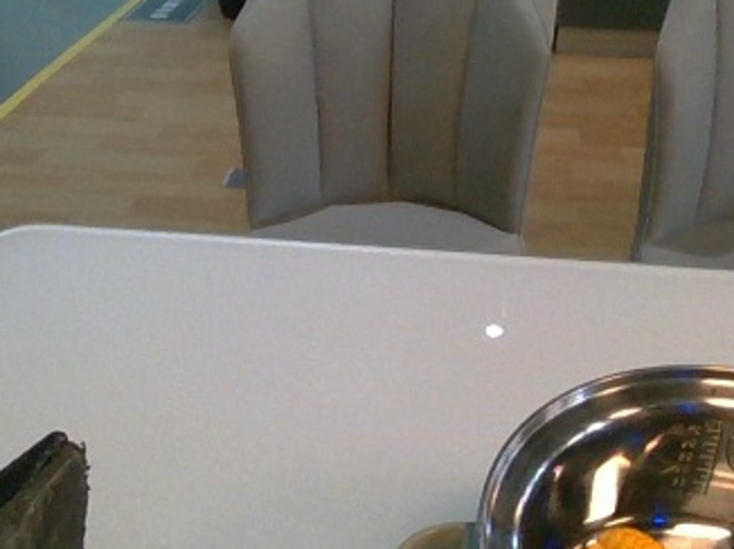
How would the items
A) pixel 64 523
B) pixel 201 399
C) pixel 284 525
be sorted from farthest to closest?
pixel 201 399, pixel 284 525, pixel 64 523

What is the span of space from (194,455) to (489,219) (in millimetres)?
940

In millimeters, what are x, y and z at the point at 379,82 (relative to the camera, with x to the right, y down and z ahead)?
(20, -311, 1458)

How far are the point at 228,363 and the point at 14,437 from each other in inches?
6.37

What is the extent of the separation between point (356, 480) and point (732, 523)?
0.236 m

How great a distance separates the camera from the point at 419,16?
139.7 cm

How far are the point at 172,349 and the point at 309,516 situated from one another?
8.38 inches

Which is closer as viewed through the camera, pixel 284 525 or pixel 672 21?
pixel 284 525

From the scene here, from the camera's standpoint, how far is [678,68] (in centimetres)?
129.6

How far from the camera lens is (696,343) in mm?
712

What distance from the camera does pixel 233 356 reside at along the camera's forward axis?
27.60 inches

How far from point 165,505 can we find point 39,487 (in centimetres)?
50.0

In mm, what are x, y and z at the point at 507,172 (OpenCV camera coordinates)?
(220, -160, 1409)

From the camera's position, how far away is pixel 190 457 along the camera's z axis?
23.72 inches

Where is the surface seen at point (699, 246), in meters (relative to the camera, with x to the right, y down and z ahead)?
(0.521, -0.044, 1.411)

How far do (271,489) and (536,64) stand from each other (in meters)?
0.913

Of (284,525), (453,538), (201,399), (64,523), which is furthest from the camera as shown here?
(201,399)

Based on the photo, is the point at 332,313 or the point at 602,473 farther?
the point at 332,313

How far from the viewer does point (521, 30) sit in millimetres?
1309

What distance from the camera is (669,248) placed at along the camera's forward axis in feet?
4.605

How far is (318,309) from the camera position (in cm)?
75.5

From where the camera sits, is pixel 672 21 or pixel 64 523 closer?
pixel 64 523

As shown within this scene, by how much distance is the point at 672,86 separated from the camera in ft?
4.268
